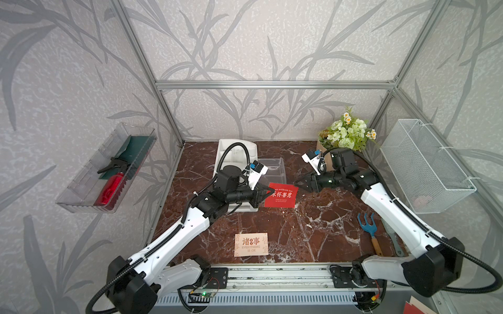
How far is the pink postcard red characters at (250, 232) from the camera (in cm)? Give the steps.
Physical size ≈ 14.5 cm
Endpoints: (234, 233), (267, 232)
Size in pixels = √((267 - 234)² + (233 - 232)²) = 33 px
Focal length ≈ 190 px
Depth = focal length · physical size / size in pixels = 190 · 14.5 / 33 = 83.5 cm
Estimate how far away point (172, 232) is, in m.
0.460
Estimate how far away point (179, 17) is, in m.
0.764
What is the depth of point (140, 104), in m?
0.885
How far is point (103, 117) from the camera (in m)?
0.680
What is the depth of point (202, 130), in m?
1.214
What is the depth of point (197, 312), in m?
0.687
